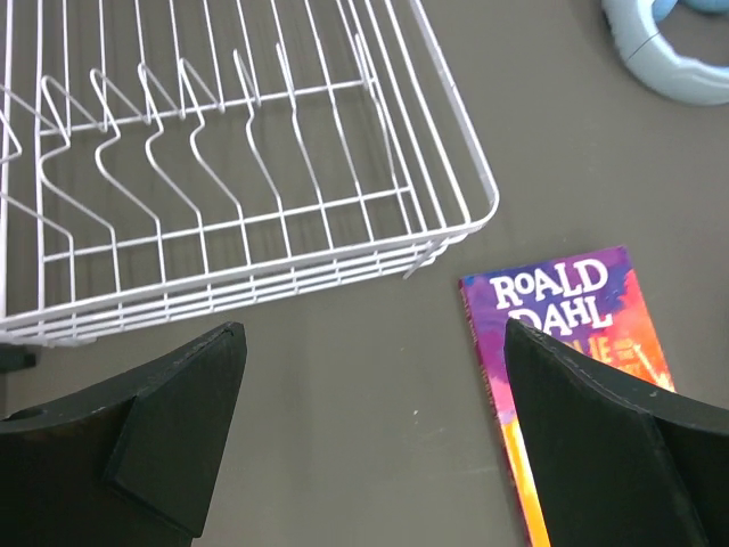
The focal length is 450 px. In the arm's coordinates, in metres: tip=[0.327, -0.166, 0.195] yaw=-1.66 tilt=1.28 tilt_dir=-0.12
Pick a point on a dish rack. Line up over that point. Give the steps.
Dish rack: at (211, 156)
Where the gripper would land: (350, 402)
Error right in the picture ~ -0.121 m
Error up in the picture ~ 0.195 m
Picture right, in the arm's axes = (cos(yaw), sin(yaw)) = (cos(-1.66), sin(-1.66)) = (-0.089, -0.996)
Picture up, in the arm's axes = (-sin(yaw), cos(yaw)) = (0.996, -0.089)
Move = error right * picture right + error up * picture up = -0.121 * (-0.089, -0.996) + 0.195 * (0.996, -0.089) = (0.205, 0.103) m
Target = tip + move = (0.327, -0.166) + (0.205, 0.103) = (0.532, -0.063) m
Distance to move = sqrt(0.205**2 + 0.103**2) = 0.229 m
Lined up already (within 0.02 m)? 0.229 >= 0.02, so no
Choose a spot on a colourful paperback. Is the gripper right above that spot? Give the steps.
Colourful paperback: at (583, 299)
Where the gripper would land: (350, 402)
Error right in the picture ~ 0.171 m
Error up in the picture ~ 0.074 m
Picture right, in the arm's axes = (cos(yaw), sin(yaw)) = (cos(-1.66), sin(-1.66)) = (-0.089, -0.996)
Picture up, in the arm's axes = (-sin(yaw), cos(yaw)) = (0.996, -0.089)
Move = error right * picture right + error up * picture up = 0.171 * (-0.089, -0.996) + 0.074 * (0.996, -0.089) = (0.058, -0.177) m
Target = tip + move = (0.327, -0.166) + (0.058, -0.177) = (0.385, -0.343) m
Distance to move = sqrt(0.058**2 + (-0.177)**2) = 0.186 m
Lined up (within 0.02 m)? 0.186 >= 0.02, so no
